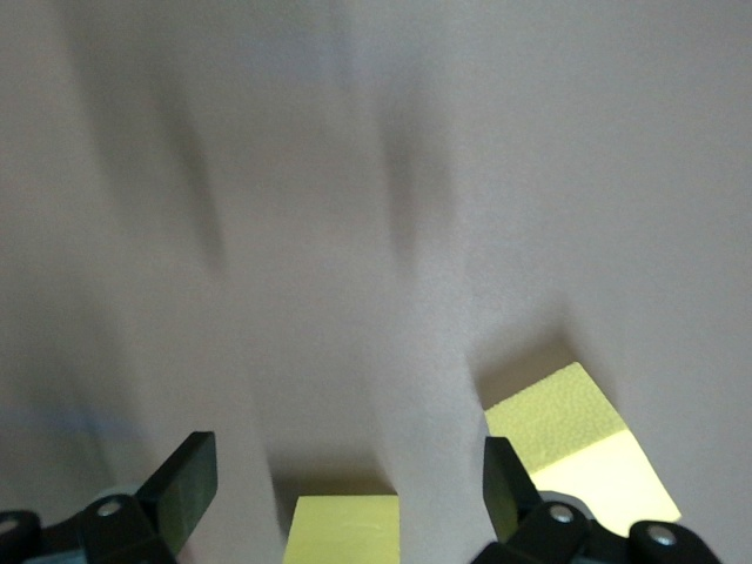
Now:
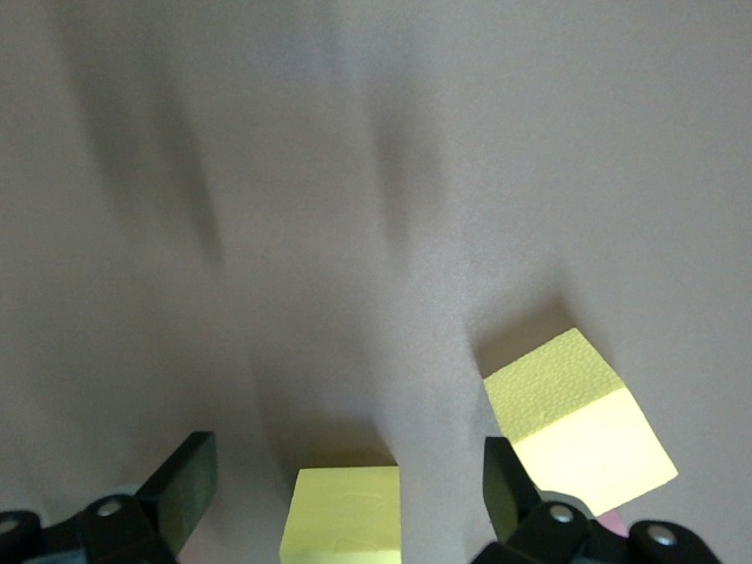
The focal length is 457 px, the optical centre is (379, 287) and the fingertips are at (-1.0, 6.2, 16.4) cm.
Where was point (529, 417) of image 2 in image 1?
[530, 455]
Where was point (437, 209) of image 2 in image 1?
[443, 238]
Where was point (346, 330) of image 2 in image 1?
[347, 359]
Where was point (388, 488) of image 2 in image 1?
[387, 518]
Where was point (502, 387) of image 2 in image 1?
[503, 420]
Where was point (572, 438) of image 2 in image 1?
[573, 478]
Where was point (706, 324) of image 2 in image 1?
[709, 361]
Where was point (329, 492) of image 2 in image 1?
[328, 522]
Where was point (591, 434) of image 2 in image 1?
[592, 474]
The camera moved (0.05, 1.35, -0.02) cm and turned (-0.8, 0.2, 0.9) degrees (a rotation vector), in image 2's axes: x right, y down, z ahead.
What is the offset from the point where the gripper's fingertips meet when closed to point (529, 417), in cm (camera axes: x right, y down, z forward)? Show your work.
Match in image 1: (530, 455)
Lens distortion: small
Without the rotation = (530, 455) rotated by (0.8, -0.2, -0.9) degrees = (530, 445)
Shift in y = 445 - 417 = 28 px
Pixels from centre = 445 - 287 = 158 px
Depth = (focal length · move down - pixels from centre · move ahead) / shift = (457 · 1.35 - 158 · (-0.02)) / 28 = (616.95 - (-3.16)) / 28 = 620.11 / 28 = 22.1 cm
Right of the camera = (x - centre x) · depth / focal length = (529 - 379) · 22.1 / 457 = 7.3 cm
Down from the camera = (y - centre y) · depth / focal length = (417 - 287) · 22.1 / 457 = 6.3 cm
Offset = (right, down, depth) - fingertips = (7.3, 6.3, 22.1) - (-1.0, 6.2, 16.4) = (8.3, 0.1, 5.7) cm
Is that point where the fingertips would close? no
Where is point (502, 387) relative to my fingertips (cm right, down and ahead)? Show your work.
Match in image 1: (503, 420)
Lens distortion: small
Without the rotation = (503, 420) rotated by (0.8, -0.2, -0.9) degrees = (503, 411)
Shift in y = 411 - 387 = 24 px
Pixels from centre = 411 - 287 = 124 px
Depth = (focal length · move down - pixels from centre · move ahead) / shift = (457 · 1.35 - 124 · (-0.02)) / 24 = (616.95 - (-2.48)) / 24 = 619.43 / 24 = 25.8 cm
Right of the camera = (x - centre x) · depth / focal length = (502 - 379) · 25.8 / 457 = 6.9 cm
Down from the camera = (y - centre y) · depth / focal length = (387 - 287) · 25.8 / 457 = 5.6 cm
Offset = (right, down, depth) - fingertips = (6.9, 5.6, 25.8) - (-1.0, 6.2, 16.4) = (7.9, -0.6, 9.4) cm
Is that point where the fingertips would close? no
